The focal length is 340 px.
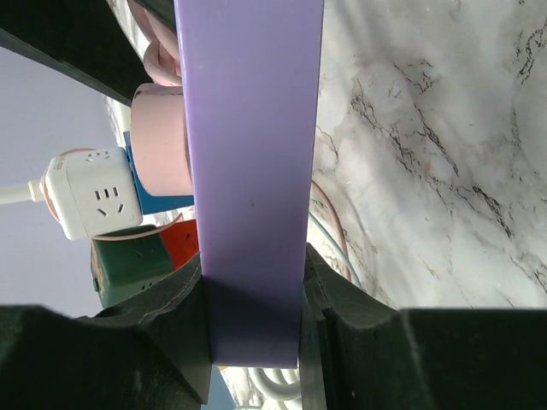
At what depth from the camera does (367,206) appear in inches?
9.19

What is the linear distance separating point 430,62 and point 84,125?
765 millimetres

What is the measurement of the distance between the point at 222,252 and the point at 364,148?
0.161 m

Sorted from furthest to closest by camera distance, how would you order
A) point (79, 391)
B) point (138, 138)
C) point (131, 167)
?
1. point (131, 167)
2. point (138, 138)
3. point (79, 391)

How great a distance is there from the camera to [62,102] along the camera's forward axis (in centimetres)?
73.4

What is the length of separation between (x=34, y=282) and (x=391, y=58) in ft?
2.212

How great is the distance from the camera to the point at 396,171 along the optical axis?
211mm

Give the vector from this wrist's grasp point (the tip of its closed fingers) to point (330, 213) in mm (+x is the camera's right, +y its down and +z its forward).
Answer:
(49, -15, 114)

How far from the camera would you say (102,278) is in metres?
0.275

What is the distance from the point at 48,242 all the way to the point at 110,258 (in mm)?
454

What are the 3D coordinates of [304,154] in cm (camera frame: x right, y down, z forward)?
(0.7, -1.3, 8.2)

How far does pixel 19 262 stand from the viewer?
1.942 feet

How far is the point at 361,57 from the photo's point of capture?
216mm

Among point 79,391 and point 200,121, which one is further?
point 200,121

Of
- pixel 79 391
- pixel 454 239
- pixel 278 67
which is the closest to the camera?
pixel 79 391

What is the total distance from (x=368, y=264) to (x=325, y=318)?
18.0 cm

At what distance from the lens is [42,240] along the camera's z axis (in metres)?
0.623

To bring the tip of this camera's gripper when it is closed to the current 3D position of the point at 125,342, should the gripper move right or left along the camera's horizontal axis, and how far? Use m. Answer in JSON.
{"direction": "left", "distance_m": 0.017}

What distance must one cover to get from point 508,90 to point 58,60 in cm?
20.2

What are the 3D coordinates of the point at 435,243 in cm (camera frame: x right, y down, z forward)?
(9.5, 2.1, 19.9)

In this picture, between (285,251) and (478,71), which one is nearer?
(285,251)

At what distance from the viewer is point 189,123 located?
79mm

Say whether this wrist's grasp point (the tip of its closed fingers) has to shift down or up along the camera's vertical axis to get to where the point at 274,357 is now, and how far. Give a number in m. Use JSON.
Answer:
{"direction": "down", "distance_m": 0.032}

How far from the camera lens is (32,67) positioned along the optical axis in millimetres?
728

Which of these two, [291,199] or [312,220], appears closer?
[291,199]

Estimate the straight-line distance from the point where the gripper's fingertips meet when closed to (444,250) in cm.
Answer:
11.5

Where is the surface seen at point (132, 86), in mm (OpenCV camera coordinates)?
(-70, -60, 163)
